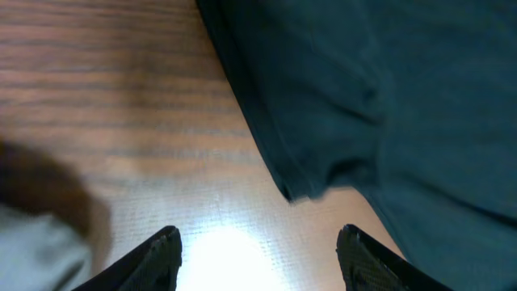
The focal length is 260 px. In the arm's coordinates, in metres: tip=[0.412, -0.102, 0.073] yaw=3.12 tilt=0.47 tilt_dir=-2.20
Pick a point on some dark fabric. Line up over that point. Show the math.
Dark fabric: pixel (374, 80)
Where the gripper would land: (224, 189)
Error right in the image ≈ 0.106 m
Error up in the image ≈ 0.075 m
Image right, in the arm's axes = (cos(yaw), sin(yaw)) = (cos(3.12), sin(3.12)) = (-1.000, 0.022)
Image up, in the arm's axes = (-sin(yaw), cos(yaw)) = (-0.022, -1.000)
Move = error right · image right + error up · image up = 0.106 · (-1.000, 0.022) + 0.075 · (-0.022, -1.000) = (-0.108, -0.073) m
Goal = tip + move = (0.412, -0.102) + (-0.108, -0.073) = (0.304, -0.175) m
Length of the move = √((-0.108)² + (-0.073)²) = 0.130 m
Lined up already (within 0.02 m)? 0.130 ≥ 0.02, so no
